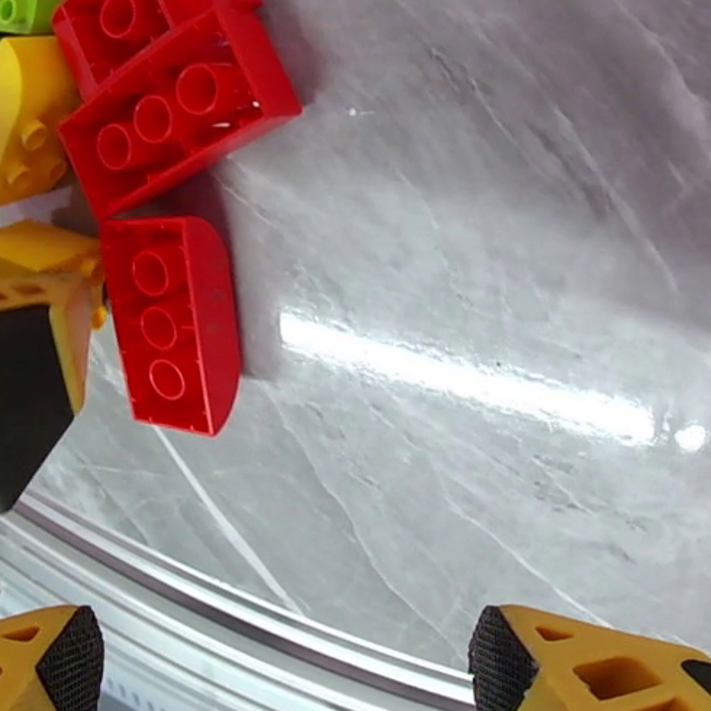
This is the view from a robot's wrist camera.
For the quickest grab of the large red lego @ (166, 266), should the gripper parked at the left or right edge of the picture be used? left
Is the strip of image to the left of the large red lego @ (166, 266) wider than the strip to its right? no
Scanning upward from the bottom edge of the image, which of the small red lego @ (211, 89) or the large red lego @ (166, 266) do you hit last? the small red lego
